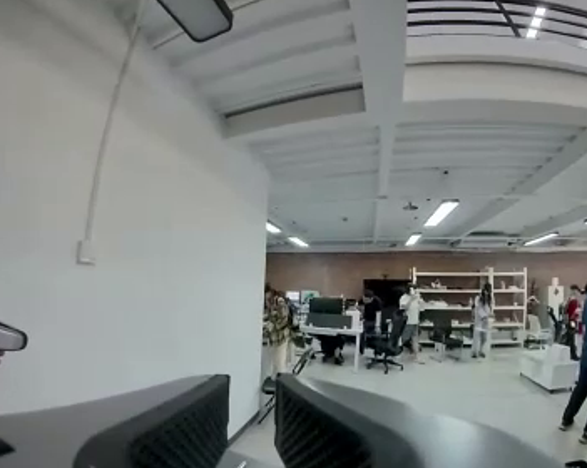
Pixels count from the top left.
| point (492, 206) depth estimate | 363 cm |
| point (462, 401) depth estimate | 270 cm |
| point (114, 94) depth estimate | 99 cm |
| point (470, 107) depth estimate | 143 cm |
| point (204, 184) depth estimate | 172 cm |
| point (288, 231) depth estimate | 453 cm |
